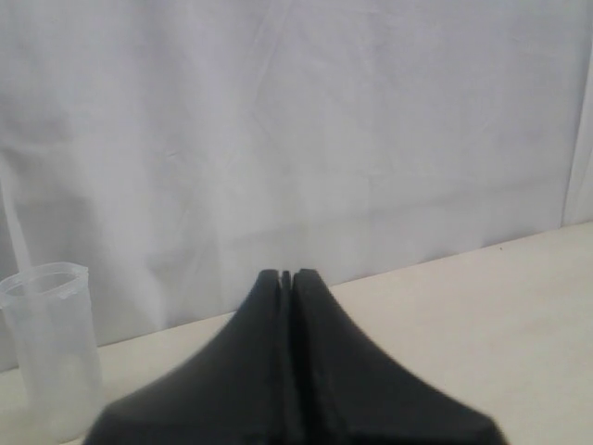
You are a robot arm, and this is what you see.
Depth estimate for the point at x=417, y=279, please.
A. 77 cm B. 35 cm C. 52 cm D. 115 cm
A
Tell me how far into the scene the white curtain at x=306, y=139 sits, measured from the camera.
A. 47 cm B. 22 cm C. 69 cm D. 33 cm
C
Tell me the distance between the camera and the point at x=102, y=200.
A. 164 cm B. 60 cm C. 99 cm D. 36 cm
B
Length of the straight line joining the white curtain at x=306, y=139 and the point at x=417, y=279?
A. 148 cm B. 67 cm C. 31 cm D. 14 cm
C
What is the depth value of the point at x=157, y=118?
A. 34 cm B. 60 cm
B
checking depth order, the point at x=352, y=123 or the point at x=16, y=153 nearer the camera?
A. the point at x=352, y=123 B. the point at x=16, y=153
B
